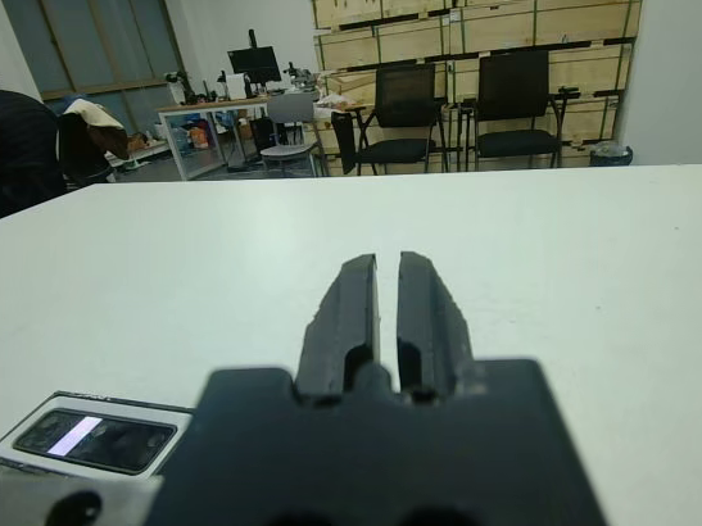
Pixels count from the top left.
**Question:** hey which is further back, the point at (588, 128) or the point at (693, 93)
[A] the point at (693, 93) [B] the point at (588, 128)
**Answer:** [B]

**Question:** distance from camera to the point at (265, 181)?
[A] 0.45 metres [B] 0.70 metres
**Answer:** [B]

**Question:** The point at (294, 98) is how far from the camera?
[A] 2.68 metres [B] 0.81 metres [C] 4.88 metres [D] 1.47 metres
**Answer:** [A]

**Question:** Looking from the camera, how much further away is the point at (5, 71) than the point at (276, 105)?
[A] 0.29 metres [B] 0.46 metres
**Answer:** [B]

**Question:** What's the depth to the point at (422, 13)?
[A] 4.53 metres [B] 1.46 metres [C] 2.58 metres [D] 7.96 metres
**Answer:** [C]

**Question:** Find the real distance, not the image one, between the point at (294, 98) and the point at (422, 13).
[A] 1.03 metres [B] 0.56 metres
**Answer:** [A]

**Question:** How far apart, point to point, are the point at (588, 128) and the point at (693, 93)?
[A] 0.12 metres [B] 0.53 metres [C] 0.06 metres [D] 0.25 metres
**Answer:** [B]

